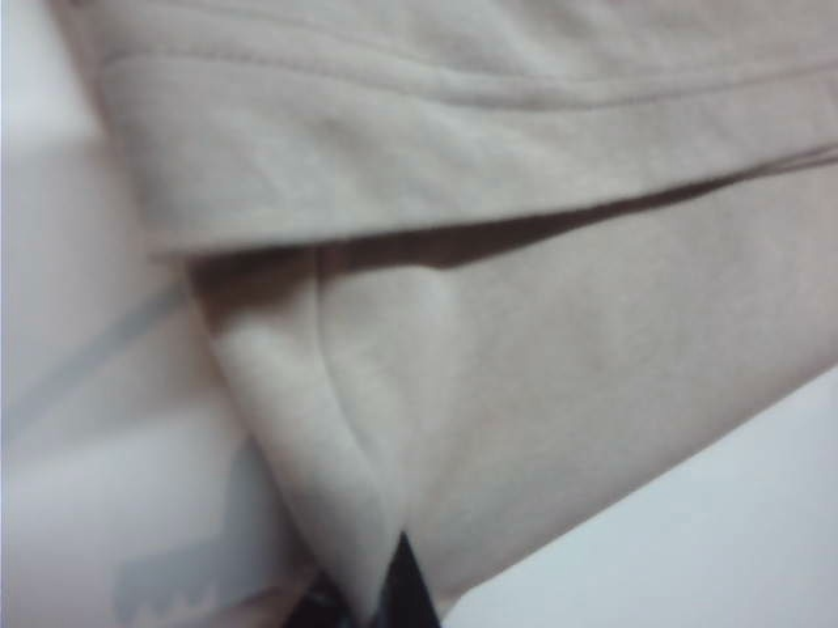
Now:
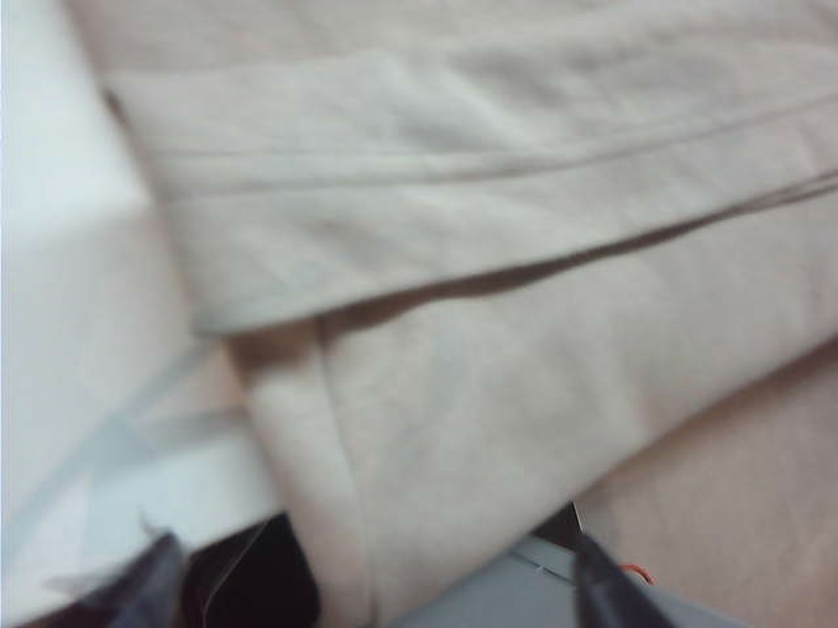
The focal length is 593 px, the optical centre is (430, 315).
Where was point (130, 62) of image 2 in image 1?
out of view
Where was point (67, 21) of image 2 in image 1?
out of view
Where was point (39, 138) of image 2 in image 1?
out of view
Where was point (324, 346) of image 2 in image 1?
moved
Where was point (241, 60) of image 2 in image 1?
out of view
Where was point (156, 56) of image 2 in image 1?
out of view
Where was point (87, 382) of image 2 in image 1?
out of view
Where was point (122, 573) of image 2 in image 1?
on the gripper
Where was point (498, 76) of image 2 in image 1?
out of view
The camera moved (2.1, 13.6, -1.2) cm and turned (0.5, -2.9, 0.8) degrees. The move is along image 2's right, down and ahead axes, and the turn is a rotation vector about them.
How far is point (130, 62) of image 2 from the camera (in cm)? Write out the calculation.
In image 1: out of view, so can't triangulate
Depth by eye ≈ 10.6 cm
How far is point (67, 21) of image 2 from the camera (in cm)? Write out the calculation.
In image 1: out of view, so can't triangulate
Depth by eye ≈ 10.3 cm
